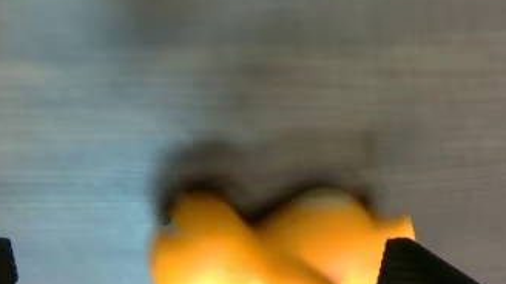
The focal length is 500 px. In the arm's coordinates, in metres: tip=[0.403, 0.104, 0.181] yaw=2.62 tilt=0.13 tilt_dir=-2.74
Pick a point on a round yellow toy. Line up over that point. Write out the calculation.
Round yellow toy: at (239, 270)
Spot straight below the gripper: (162, 40)
Offset right in the image ≈ 0.036 m
Offset up in the image ≈ -0.105 m
Image right, in the arm's axes = (cos(yaw), sin(yaw)) = (cos(2.62), sin(2.62)) = (-0.867, 0.498)
Image up, in the arm's axes = (-sin(yaw), cos(yaw)) = (-0.498, -0.867)
Move = offset right × image right + offset up × image up = 0.036 × (-0.867, 0.498) + (-0.105) × (-0.498, -0.867) = (0.021, 0.109) m
Target = tip + move = (0.403, 0.104) + (0.021, 0.109) = (0.424, 0.213) m
Distance to move = √(0.021² + 0.109²) = 0.111 m
Lined up to begin with (within 0.02 m)? 0.111 ≥ 0.02, so no
